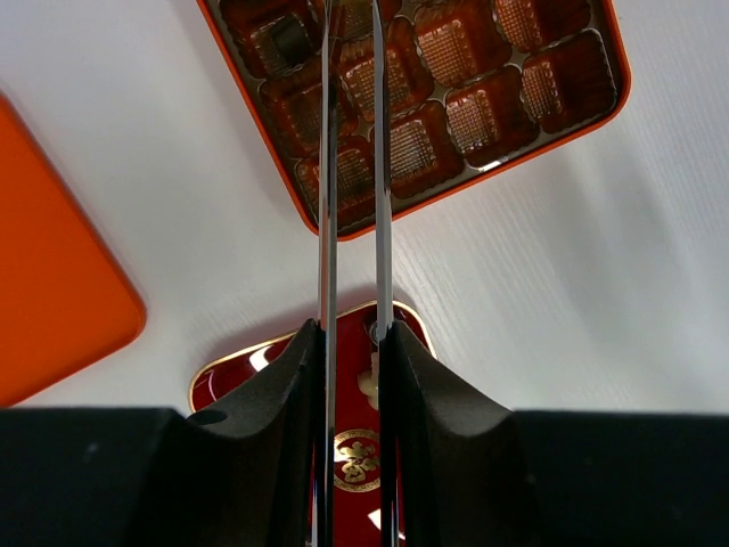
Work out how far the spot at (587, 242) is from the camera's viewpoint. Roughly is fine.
Around 0.30 meters.
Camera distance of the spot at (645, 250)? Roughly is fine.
Around 0.31 meters.
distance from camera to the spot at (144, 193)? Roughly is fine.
Around 0.29 meters.
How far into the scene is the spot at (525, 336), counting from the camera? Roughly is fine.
Around 0.32 meters.
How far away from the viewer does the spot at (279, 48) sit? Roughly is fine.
Around 0.26 meters.
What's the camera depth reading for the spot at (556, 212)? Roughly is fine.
Around 0.30 meters.
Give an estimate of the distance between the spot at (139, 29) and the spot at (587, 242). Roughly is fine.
Around 0.31 meters.
